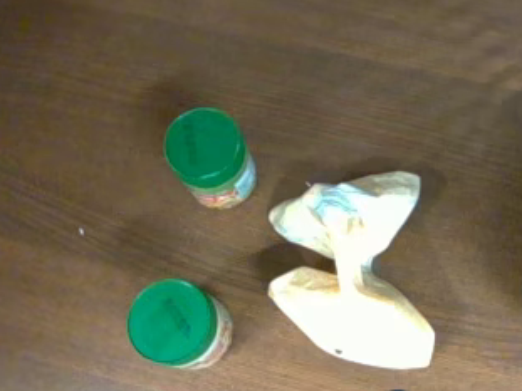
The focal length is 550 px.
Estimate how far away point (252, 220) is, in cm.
53.0
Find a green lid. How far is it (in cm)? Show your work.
Pixel: (170, 314)
Edge pixels: (128, 322), (215, 322)
Size in pixels = 215 - 128 = 87 px
True size: about 6.7 cm
Depth = focal length * true size / size in pixels = 550 * 6.7 / 87 = 42.4 cm
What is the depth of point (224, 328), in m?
0.457
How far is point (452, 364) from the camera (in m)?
0.485
